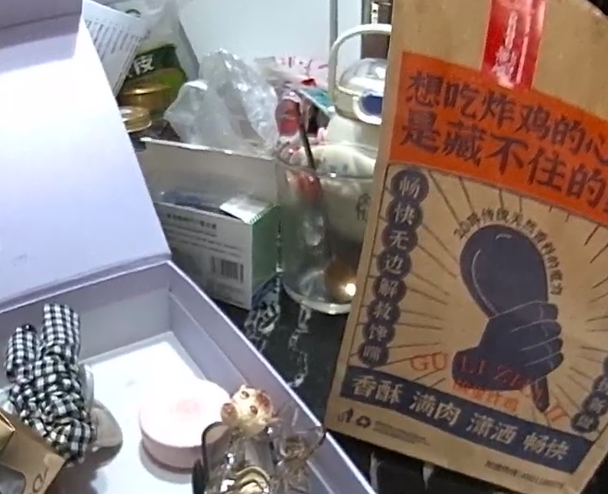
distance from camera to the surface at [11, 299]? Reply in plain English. Seen from the camera, the surface at [11, 299] lies at a depth of 10.5 in.
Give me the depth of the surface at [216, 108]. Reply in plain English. The surface at [216, 108] lies at roughly 16.7 in from the camera.
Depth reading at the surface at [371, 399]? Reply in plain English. The distance between the lens and the surface at [371, 399] is 10.1 in.
